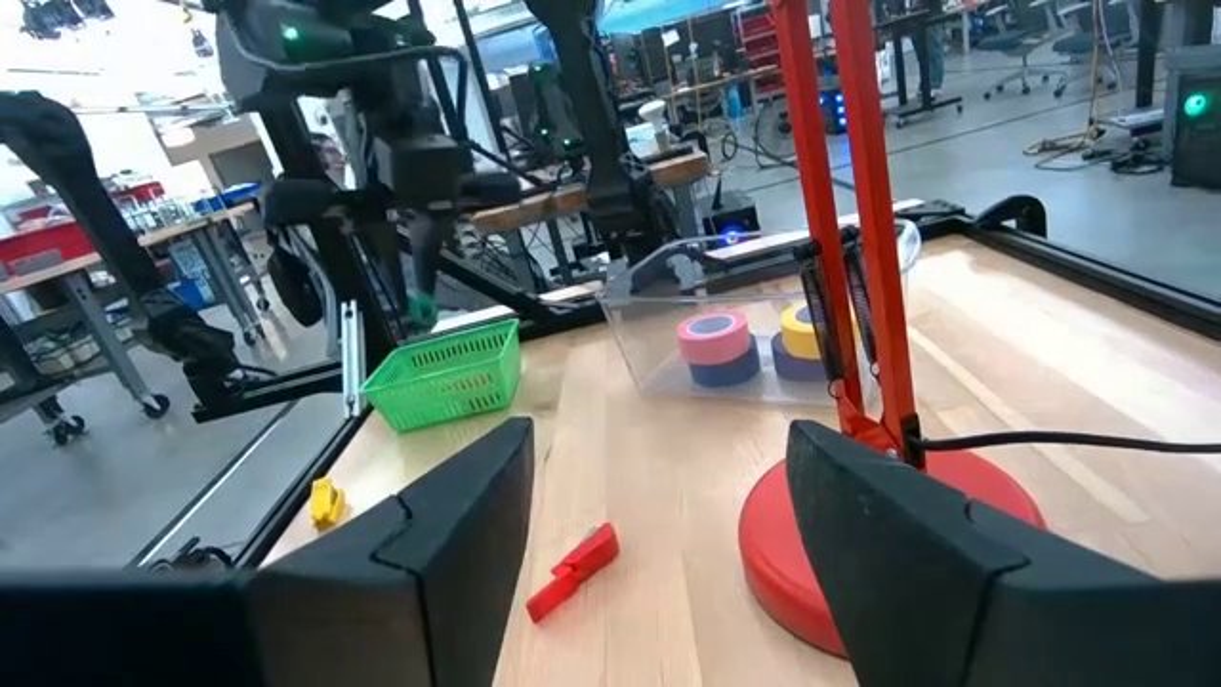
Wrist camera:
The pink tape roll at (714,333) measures 2.2 inches across.
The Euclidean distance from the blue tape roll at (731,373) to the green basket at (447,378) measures 10.8 inches.
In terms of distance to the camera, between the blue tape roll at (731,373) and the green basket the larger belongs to the green basket.
